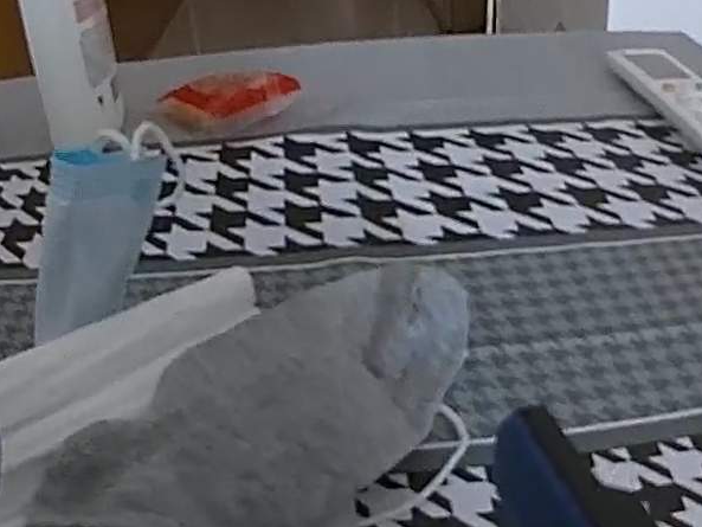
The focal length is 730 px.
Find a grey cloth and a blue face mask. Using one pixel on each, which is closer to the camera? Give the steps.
Grey cloth: at (200, 499), depth ≈ 18.5 cm
Blue face mask: at (102, 199), depth ≈ 22.9 cm
Compare the depths: 18.5 < 22.9
Answer: grey cloth
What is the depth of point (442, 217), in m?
0.330
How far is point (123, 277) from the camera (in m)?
0.252
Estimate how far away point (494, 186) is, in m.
0.347
